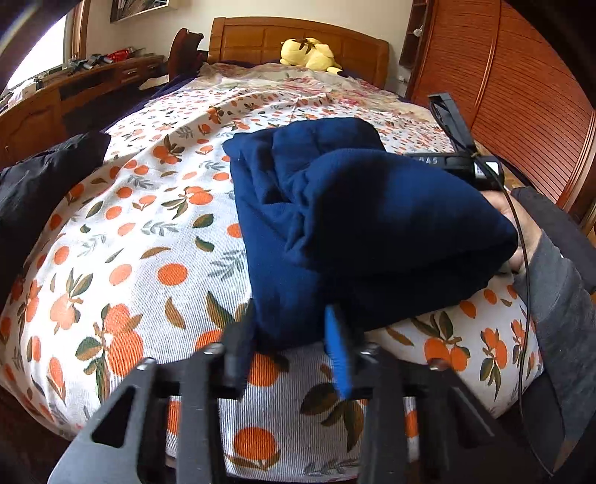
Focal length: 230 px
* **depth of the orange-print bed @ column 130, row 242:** 153 millimetres
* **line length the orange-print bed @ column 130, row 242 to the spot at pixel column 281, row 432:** 171 millimetres
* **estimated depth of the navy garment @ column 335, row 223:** 99 millimetres
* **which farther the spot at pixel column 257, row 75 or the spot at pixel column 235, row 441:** The spot at pixel column 257, row 75
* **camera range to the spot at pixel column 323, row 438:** 85 millimetres
